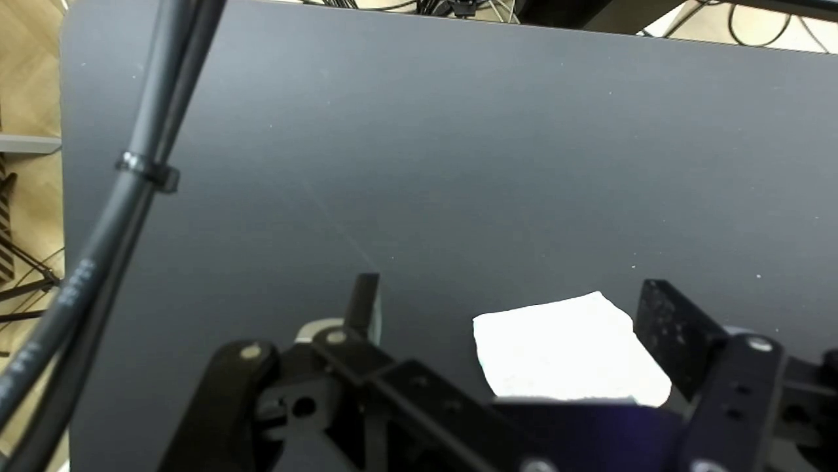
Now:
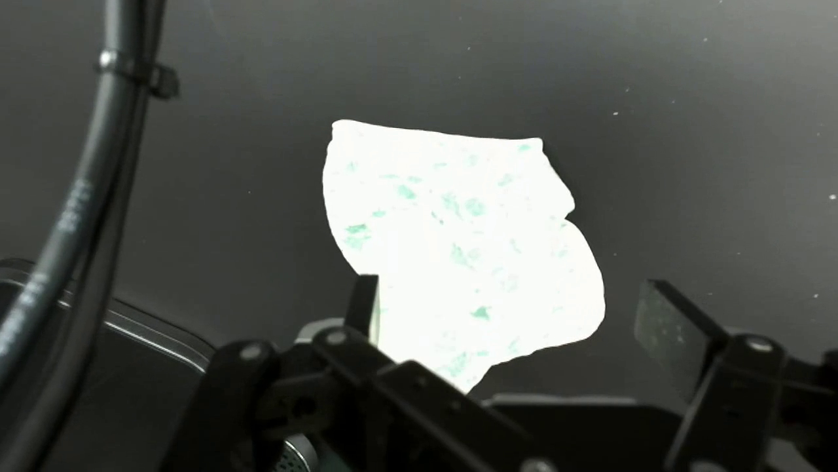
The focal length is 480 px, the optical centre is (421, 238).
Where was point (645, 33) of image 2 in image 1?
[635, 226]
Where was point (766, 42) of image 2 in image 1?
[695, 215]
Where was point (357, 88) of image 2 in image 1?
[484, 296]
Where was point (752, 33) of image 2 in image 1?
[687, 213]
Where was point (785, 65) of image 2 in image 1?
[709, 223]
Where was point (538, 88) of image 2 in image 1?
[589, 267]
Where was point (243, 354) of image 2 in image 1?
on the gripper
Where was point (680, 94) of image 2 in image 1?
[664, 249]
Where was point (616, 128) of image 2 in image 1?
[638, 276]
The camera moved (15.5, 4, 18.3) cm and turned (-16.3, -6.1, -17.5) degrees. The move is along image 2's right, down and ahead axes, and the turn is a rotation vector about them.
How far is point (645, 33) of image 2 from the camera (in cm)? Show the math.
Same point in image 1: (635, 226)
Lens distortion: small
Without the rotation = (635, 226) rotated by (16.3, 6.1, 17.5) degrees = (721, 163)
Parallax in y = 163 - 33 = 130 px
Pixels from centre = 163 - 238 = -75 px
Depth = (focal length · move down - pixels from centre · move ahead) / parallax = (480 · 4 - (-75) · 18.3) / 130 = (1920 - (-1372.5)) / 130 = 3292.5 / 130 = 25.3 cm
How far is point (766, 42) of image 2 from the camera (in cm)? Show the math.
Same point in image 1: (695, 215)
Lens distortion: small
Without the rotation = (695, 215) rotated by (16.3, 6.1, 17.5) degrees = (792, 171)
Parallax in y = 171 - 42 = 129 px
Pixels from centre = 171 - 238 = -67 px
Depth = (focal length · move down - pixels from centre · move ahead) / parallax = (480 · 4 - (-67) · 18.3) / 129 = (1920 - (-1226.1)) / 129 = 3146.1 / 129 = 24.4 cm
